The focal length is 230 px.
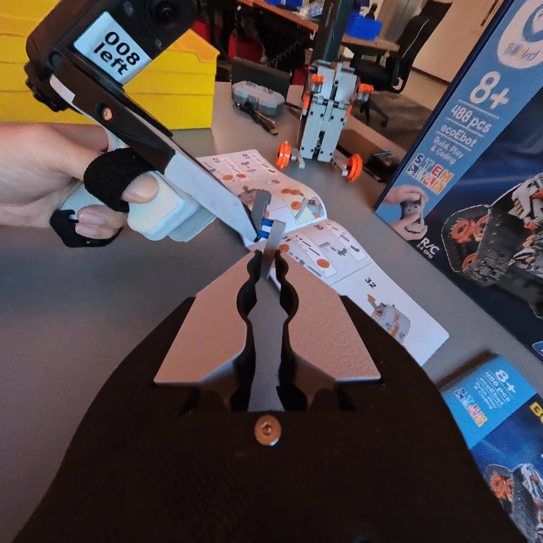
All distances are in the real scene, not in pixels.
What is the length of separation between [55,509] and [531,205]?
0.321 meters

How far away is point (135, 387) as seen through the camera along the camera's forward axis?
62 millimetres

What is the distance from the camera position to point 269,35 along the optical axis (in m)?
2.421

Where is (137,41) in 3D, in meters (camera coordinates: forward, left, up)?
(0.154, 0.091, 0.156)

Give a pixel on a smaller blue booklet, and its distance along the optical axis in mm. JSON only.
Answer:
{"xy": [493, 411], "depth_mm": 181}

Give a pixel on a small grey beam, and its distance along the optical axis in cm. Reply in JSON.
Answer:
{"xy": [273, 241], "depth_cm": 14.8}

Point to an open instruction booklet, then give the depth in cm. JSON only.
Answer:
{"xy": [352, 264], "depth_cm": 25.3}

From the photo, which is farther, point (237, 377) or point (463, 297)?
point (463, 297)

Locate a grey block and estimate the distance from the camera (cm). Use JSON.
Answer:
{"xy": [258, 97], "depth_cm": 44.9}

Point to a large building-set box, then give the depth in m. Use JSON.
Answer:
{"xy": [484, 176], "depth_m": 0.215}

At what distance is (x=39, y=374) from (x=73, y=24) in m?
0.215

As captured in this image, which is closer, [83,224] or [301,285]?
[301,285]

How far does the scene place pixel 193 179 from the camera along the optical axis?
0.429ft

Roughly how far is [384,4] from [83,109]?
7397mm

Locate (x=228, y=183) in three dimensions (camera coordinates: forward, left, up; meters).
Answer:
(0.304, 0.058, 0.117)

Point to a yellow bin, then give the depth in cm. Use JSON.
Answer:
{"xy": [176, 82], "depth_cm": 32.2}

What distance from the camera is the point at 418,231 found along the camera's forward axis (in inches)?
11.21

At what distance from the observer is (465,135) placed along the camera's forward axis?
0.219 metres

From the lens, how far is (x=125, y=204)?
141mm

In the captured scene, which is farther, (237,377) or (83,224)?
(83,224)

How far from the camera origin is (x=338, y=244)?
0.868 ft

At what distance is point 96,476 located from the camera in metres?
0.044

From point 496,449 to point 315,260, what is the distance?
199 mm
